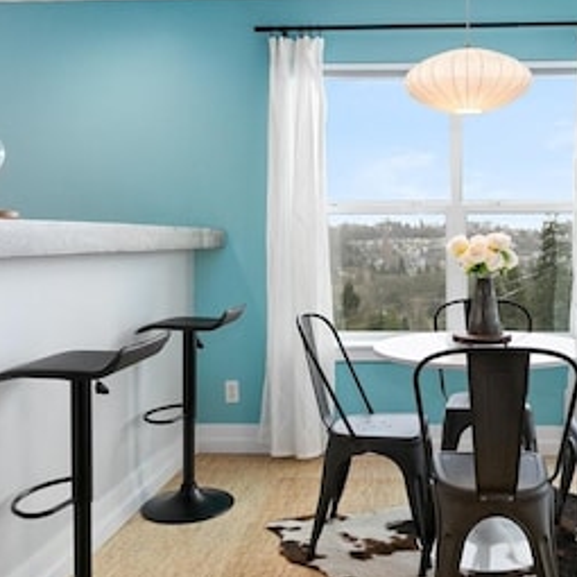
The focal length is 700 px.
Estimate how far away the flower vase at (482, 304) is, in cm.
263.7
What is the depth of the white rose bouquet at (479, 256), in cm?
254.7
